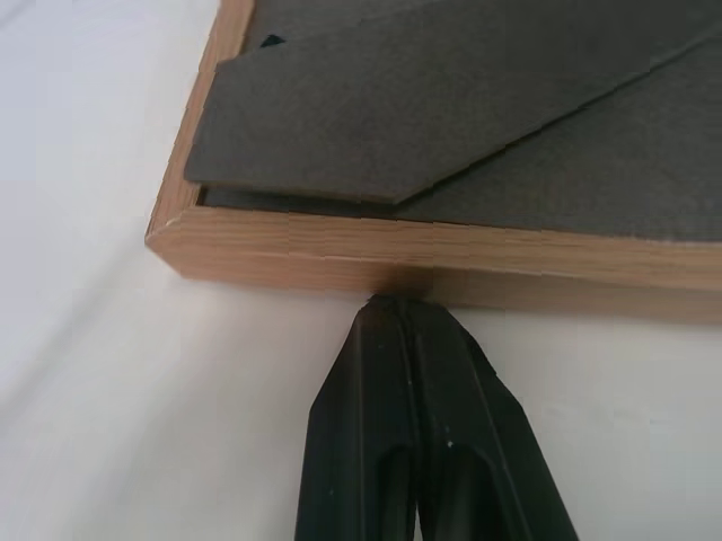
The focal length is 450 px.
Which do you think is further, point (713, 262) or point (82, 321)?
point (82, 321)

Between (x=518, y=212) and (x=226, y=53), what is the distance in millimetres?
79

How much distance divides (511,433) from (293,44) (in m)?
0.09

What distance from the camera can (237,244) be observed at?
0.278 feet

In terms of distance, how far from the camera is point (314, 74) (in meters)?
0.09

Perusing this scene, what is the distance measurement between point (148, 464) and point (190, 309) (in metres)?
0.03

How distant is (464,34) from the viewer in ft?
0.30

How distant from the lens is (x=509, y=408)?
6.3 cm

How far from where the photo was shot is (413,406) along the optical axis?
61 mm

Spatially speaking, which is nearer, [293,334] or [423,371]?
[423,371]

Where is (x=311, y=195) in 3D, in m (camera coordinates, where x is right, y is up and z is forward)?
(-0.009, 0.014, 0.083)

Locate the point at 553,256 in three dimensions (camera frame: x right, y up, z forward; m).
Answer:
(0.032, 0.003, 0.075)

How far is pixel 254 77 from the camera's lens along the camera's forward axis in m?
0.10

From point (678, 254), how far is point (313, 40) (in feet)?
0.27

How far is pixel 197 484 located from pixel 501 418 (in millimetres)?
62

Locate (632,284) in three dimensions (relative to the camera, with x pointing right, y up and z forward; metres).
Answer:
(0.045, -0.002, 0.074)

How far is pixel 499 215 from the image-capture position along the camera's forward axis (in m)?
0.08

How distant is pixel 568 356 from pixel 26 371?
0.12 m

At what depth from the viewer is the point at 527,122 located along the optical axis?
0.272ft

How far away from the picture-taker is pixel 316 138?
3.41 inches

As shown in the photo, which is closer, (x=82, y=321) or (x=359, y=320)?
(x=359, y=320)
